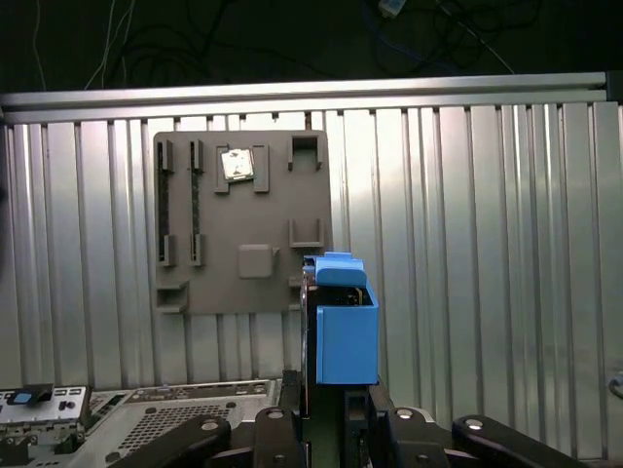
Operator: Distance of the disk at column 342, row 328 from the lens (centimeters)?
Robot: Roughly 12.1 cm from the viewpoint.
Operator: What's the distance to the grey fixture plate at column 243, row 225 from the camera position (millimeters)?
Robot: Close to 461 mm.
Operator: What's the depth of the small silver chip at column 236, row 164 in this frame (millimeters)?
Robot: Close to 447 mm.
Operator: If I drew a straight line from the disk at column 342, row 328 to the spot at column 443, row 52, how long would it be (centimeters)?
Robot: Roughly 145.7 cm in a straight line.
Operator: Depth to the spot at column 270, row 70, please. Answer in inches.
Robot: Around 51.5 in.
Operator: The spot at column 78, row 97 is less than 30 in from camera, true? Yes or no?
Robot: yes
